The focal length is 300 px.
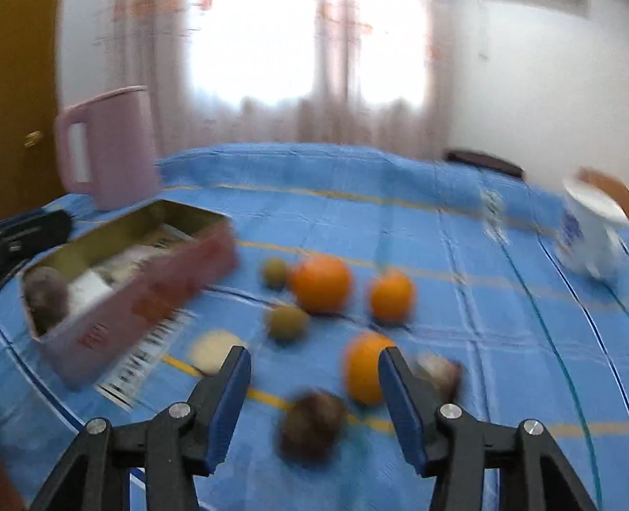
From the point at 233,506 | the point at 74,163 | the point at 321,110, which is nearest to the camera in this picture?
the point at 233,506

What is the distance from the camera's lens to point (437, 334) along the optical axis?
7.74 inches

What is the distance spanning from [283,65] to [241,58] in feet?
0.73

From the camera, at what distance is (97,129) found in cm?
36.8

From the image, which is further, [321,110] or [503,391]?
[321,110]

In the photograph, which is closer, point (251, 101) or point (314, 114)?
point (251, 101)

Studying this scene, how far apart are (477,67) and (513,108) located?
1.465ft

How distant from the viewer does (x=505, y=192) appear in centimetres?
36.4

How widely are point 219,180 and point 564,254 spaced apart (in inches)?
21.23

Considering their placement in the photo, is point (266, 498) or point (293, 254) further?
point (293, 254)

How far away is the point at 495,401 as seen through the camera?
0.460 feet

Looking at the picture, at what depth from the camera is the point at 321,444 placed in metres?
0.11

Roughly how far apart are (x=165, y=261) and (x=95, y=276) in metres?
0.14

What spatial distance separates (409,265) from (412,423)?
0.725 ft

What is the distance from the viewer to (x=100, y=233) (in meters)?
0.27

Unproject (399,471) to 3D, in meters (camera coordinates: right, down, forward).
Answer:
(0.042, 0.105, 0.113)

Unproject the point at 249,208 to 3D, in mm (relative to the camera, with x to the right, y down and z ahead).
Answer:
(-88, -65, 396)

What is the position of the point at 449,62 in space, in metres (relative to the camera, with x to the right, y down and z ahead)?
(1.091, -1.592, 1.852)

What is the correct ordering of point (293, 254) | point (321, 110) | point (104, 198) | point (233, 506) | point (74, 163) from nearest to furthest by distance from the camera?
point (233, 506) → point (293, 254) → point (74, 163) → point (104, 198) → point (321, 110)

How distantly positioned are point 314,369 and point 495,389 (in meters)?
0.12

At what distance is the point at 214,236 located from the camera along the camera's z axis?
240mm

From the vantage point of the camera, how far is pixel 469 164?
5.678 feet

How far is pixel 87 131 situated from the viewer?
0.37 m
